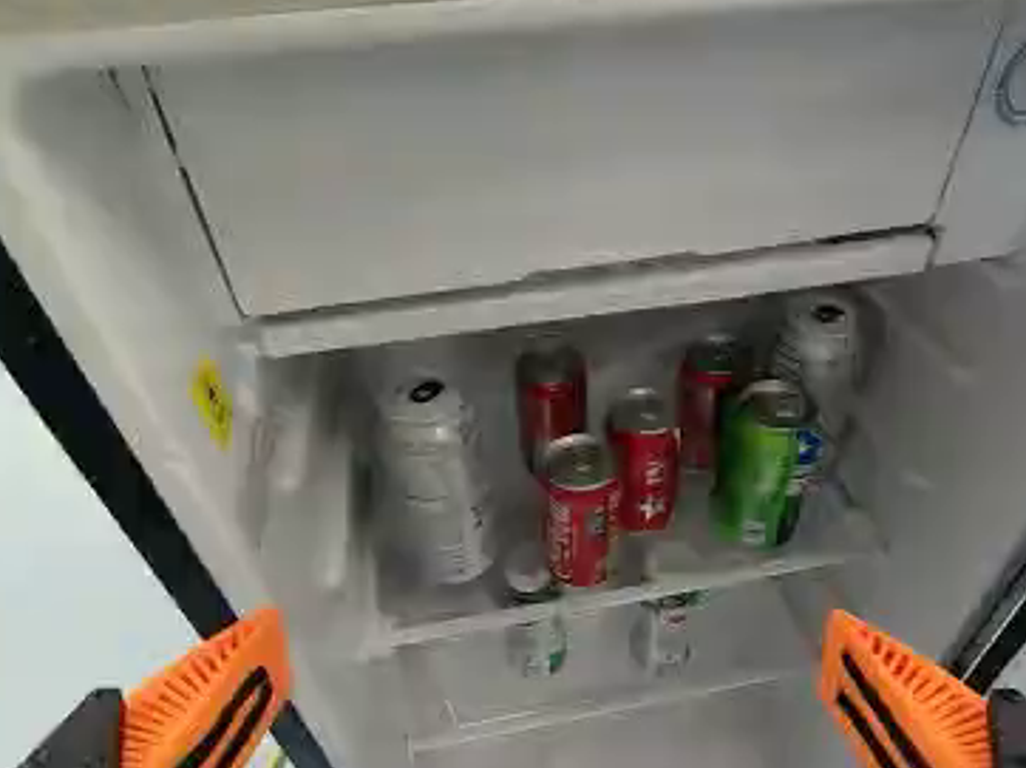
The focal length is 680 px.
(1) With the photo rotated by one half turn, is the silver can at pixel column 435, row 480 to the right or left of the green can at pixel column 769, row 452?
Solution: Right.
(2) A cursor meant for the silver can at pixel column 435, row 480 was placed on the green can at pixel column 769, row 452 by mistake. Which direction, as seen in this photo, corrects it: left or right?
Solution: Left.
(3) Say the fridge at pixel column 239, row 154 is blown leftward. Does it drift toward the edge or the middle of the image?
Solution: The edge.
